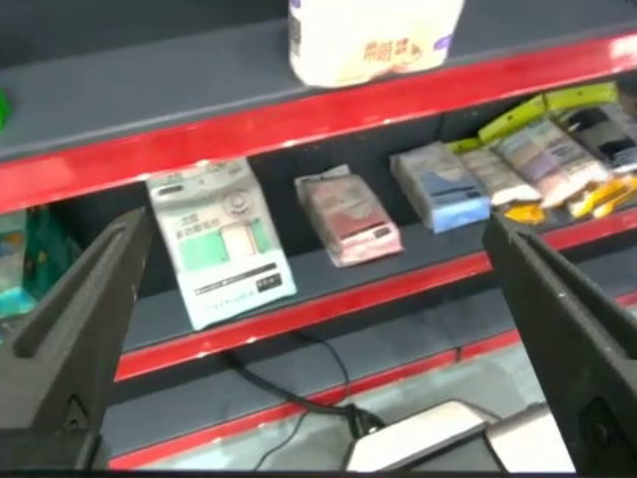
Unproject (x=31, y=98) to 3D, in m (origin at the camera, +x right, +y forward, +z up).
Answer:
(-0.262, 0.379, 0.128)

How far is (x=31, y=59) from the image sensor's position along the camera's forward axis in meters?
0.42

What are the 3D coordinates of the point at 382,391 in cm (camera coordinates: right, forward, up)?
(16.7, 113.1, -39.5)

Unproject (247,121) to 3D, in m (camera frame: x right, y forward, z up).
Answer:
(-0.063, 0.385, 0.104)

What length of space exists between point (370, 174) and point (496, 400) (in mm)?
716

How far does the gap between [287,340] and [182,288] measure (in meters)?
0.46

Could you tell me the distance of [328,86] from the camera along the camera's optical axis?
401mm

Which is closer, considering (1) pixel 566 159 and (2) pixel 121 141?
(2) pixel 121 141

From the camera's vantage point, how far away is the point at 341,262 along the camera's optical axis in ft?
2.46

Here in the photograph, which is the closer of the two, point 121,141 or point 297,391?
point 121,141

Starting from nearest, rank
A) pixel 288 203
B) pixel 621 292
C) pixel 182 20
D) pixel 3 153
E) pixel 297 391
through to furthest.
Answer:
pixel 3 153
pixel 182 20
pixel 288 203
pixel 297 391
pixel 621 292

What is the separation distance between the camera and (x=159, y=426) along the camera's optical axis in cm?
89.6

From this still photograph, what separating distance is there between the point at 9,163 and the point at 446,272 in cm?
68.2

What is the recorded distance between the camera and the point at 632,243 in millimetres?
1315

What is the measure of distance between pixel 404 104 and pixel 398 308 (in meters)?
0.78

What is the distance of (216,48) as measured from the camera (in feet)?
1.44

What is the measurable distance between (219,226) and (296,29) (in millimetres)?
366

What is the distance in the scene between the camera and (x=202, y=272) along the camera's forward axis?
2.164 feet

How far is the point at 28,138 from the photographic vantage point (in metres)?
0.35

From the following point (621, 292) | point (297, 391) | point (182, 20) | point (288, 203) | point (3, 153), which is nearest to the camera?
point (3, 153)

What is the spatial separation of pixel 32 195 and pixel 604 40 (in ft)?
1.87

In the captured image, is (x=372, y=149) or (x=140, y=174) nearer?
(x=140, y=174)

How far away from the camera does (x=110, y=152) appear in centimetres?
35.6
